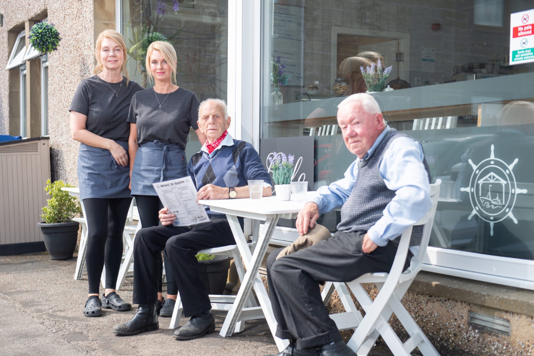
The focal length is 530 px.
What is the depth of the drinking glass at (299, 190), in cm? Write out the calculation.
Edges: (299, 181), (299, 202)
Physical size: about 11.9 cm
Size in pixels = 202 - 181 = 21 px
Distance from the camera = focal length * physical size / size in pixels = 530 * 11.9 / 21 = 300.3 cm
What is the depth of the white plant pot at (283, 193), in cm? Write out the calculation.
Edges: (282, 184), (282, 200)
Physical size: about 9.5 cm
Size in pixels = 200 - 184 = 16 px
Distance from the camera = focal length * physical size / size in pixels = 530 * 9.5 / 16 = 314.7 cm
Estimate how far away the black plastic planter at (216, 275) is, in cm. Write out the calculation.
Edges: (215, 255), (215, 294)
Physical size: about 27.5 cm
Size in pixels = 294 - 255 = 39 px
Distance from the camera = focal length * physical size / size in pixels = 530 * 27.5 / 39 = 373.7 cm
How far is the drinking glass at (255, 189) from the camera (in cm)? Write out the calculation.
Edges: (256, 179), (256, 199)
Physical size: about 10.9 cm
Size in pixels = 199 - 179 = 20 px
Distance from the camera = focal length * physical size / size in pixels = 530 * 10.9 / 20 = 288.9 cm
